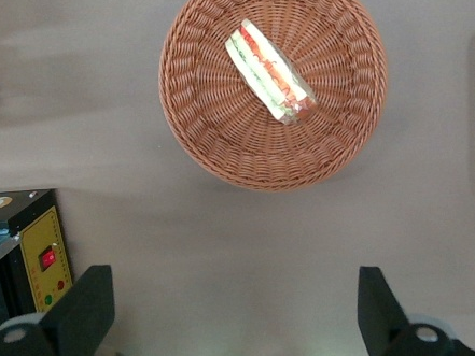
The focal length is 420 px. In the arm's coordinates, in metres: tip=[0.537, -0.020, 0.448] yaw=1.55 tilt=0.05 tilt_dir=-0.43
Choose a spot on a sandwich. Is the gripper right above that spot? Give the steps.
Sandwich: pixel (269, 72)
Where the gripper would land: (265, 111)
Gap right in the image: about 0.008 m
Gap up in the image: about 0.059 m
Image right, in the arm's axes = (cos(yaw), sin(yaw)) = (cos(1.55), sin(1.55)) = (0.021, 1.000)
Image up, in the arm's axes = (-sin(yaw), cos(yaw)) = (-1.000, 0.021)
Move = gap right * image right + gap up * image up = 0.008 * (0.021, 1.000) + 0.059 * (-1.000, 0.021) = (-0.059, 0.009) m
New position = tip + move = (0.537, -0.020) + (-0.059, 0.009) = (0.478, -0.011) m
Distance to move = sqrt((-0.059)^2 + 0.009^2) = 0.060 m
Lined up (within 0.02 m)? 0.060 >= 0.02, so no
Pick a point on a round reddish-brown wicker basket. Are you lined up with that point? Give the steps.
Round reddish-brown wicker basket: pixel (193, 123)
Where the gripper would land: (265, 111)
Gap right in the image: about -0.099 m
Gap up in the image: about -0.012 m
Image right, in the arm's axes = (cos(yaw), sin(yaw)) = (cos(1.55), sin(1.55)) = (0.021, 1.000)
Image up, in the arm's axes = (-sin(yaw), cos(yaw)) = (-1.000, 0.021)
Move = gap right * image right + gap up * image up = -0.099 * (0.021, 1.000) + (-0.012) * (-1.000, 0.021) = (0.010, -0.099) m
New position = tip + move = (0.537, -0.020) + (0.010, -0.099) = (0.547, -0.119) m
Distance to move = sqrt(0.010^2 + (-0.099)^2) = 0.100 m
Lined up (within 0.02 m)? 0.100 >= 0.02, so no
